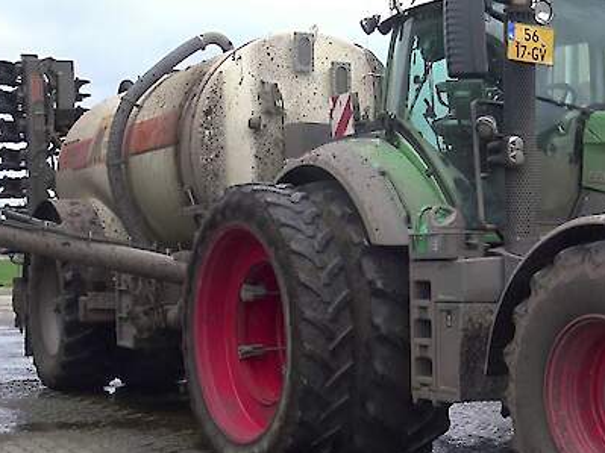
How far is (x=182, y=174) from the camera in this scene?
30.1 feet

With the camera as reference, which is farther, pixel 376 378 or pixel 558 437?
pixel 376 378

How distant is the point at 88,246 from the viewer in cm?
875

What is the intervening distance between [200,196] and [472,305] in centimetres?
365

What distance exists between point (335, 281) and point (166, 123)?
363cm

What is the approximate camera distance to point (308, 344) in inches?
241

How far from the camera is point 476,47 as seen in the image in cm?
524

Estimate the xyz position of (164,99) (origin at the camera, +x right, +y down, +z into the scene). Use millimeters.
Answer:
(-1082, -1009, 9712)

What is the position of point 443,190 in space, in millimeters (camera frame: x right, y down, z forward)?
(741, -194, 6204)

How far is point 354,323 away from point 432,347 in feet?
1.73

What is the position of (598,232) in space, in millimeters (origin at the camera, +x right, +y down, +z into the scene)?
(1321, 23, 5191)

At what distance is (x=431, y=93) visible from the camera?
644cm

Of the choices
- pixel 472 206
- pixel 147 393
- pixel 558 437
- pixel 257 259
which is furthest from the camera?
pixel 147 393

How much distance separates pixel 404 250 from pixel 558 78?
4.02 feet

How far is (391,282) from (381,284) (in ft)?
0.22

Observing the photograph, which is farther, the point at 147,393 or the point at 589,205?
the point at 147,393

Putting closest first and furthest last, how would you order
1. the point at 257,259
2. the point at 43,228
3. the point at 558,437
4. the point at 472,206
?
the point at 558,437 < the point at 472,206 < the point at 257,259 < the point at 43,228

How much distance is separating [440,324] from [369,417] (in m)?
0.71

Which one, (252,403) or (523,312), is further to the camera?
(252,403)

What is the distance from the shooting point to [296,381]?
616 cm

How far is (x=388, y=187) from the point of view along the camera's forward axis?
20.7 ft

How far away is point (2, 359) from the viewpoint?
1468 centimetres

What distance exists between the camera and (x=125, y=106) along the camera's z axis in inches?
407
